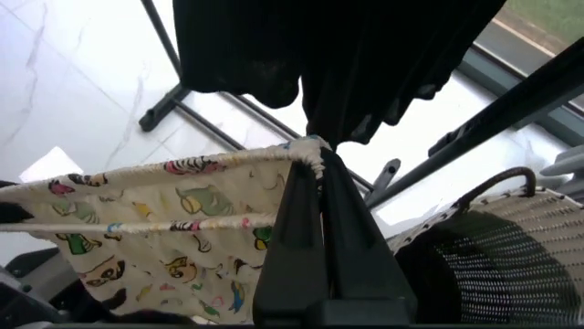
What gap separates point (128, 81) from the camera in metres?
0.988

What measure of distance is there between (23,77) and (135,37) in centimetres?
37.6

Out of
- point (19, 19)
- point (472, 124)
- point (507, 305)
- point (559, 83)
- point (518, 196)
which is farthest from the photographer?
point (19, 19)

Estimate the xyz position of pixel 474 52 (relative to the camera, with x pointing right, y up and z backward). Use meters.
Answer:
(0.654, 0.398, -1.038)

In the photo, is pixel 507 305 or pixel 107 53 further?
pixel 107 53

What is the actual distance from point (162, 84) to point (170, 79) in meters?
0.031

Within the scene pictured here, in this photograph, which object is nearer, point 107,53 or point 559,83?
point 559,83

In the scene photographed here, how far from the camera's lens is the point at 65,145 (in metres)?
0.897

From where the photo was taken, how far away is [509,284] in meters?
0.703

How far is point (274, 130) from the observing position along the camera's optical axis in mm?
967

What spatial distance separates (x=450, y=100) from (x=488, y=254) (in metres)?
0.553

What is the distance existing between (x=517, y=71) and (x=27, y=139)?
160.7cm

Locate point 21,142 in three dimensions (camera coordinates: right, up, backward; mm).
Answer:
(-817, 69, -885)

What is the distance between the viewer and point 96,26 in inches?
41.26

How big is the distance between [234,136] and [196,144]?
0.123 m

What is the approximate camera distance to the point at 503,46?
38.66 inches

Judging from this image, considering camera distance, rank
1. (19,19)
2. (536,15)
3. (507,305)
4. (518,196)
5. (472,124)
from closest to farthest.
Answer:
(472,124), (518,196), (507,305), (536,15), (19,19)

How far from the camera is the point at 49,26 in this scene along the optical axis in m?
1.031

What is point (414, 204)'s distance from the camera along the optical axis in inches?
36.00

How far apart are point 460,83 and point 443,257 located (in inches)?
24.64

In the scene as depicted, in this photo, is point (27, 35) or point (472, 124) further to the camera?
point (27, 35)

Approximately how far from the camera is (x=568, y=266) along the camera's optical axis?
585 mm

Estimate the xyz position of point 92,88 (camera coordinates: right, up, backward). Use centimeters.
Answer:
(-65.5, 25.4, -96.8)
